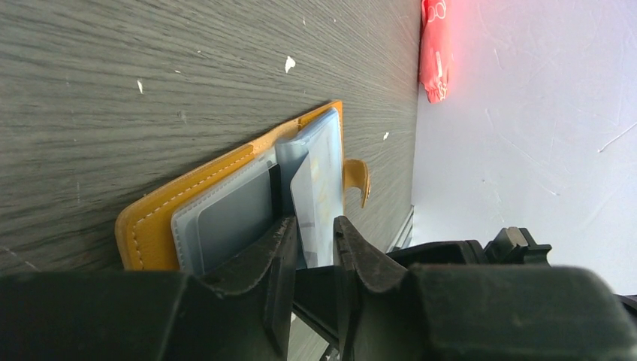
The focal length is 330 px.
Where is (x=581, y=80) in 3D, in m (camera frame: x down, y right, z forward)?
(-0.169, 0.439, 0.535)

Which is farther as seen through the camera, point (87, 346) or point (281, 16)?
point (281, 16)

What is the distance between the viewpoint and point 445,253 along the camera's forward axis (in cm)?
14.5

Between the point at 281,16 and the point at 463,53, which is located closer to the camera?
the point at 281,16

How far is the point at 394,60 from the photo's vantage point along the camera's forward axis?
375mm

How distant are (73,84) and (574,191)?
0.705 metres

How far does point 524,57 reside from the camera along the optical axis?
1.843 ft

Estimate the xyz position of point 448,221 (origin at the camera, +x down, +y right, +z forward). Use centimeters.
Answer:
(7.9, 26.5, 66.2)

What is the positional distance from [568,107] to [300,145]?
0.605m

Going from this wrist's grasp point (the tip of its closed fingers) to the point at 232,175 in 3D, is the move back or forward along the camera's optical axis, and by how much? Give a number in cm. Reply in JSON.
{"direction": "back", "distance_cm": 3.7}

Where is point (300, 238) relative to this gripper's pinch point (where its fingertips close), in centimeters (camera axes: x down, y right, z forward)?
(0.8, -0.6, 0.2)

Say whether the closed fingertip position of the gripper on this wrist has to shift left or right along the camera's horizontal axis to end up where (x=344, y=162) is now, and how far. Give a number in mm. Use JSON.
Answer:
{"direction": "right", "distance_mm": 20}

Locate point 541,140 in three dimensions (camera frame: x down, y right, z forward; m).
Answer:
(-0.075, 0.395, 0.571)

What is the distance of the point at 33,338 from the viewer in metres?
0.030

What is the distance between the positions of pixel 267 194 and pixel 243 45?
0.190 ft

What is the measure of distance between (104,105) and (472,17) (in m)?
0.669

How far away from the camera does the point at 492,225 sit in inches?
24.65

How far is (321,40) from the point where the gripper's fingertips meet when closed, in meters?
0.103

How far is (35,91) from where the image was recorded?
2.45 inches

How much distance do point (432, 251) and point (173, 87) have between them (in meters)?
0.122

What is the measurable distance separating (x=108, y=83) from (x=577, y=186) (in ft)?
2.288

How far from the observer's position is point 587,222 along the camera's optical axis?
0.562m

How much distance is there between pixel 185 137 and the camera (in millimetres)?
98

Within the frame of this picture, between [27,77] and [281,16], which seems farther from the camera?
[281,16]

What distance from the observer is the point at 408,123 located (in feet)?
1.710

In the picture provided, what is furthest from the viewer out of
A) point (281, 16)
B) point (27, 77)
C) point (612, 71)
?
point (612, 71)

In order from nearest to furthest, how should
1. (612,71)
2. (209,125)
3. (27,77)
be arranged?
(27,77), (209,125), (612,71)
